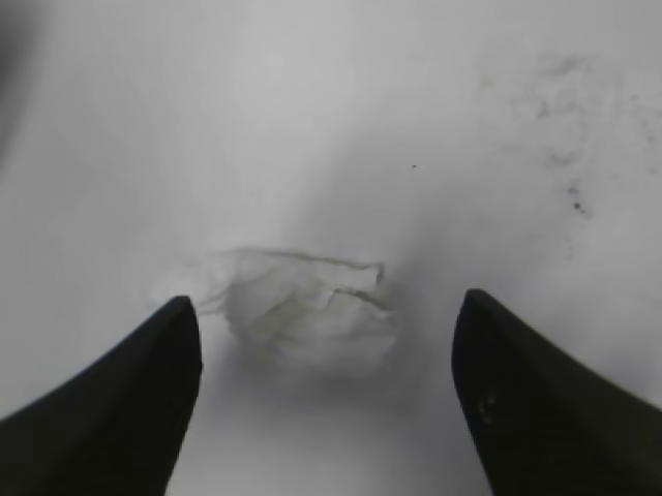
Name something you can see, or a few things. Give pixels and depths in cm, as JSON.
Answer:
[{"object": "wad", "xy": [300, 314], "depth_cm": 15.3}]

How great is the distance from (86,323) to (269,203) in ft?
0.229

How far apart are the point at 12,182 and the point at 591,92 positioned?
173 mm

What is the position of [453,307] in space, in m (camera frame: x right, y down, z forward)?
(0.037, 0.024, 0.156)

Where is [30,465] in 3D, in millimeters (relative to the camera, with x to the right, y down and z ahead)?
(-36, 28, 60)

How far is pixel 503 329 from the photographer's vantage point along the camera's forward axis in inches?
3.86

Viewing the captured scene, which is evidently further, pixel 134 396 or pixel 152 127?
pixel 152 127

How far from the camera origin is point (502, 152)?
5.86 inches

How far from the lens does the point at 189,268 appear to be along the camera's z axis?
0.155 meters

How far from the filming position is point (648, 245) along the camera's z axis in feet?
0.490

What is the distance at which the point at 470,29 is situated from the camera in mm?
146

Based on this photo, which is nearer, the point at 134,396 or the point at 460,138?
the point at 134,396

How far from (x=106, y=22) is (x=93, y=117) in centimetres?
2.7

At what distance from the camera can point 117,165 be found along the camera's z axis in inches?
6.05

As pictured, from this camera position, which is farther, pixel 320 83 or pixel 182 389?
pixel 320 83

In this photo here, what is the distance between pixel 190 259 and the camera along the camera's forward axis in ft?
0.512

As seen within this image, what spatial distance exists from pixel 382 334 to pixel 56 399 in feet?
0.322

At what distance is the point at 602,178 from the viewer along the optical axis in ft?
0.485
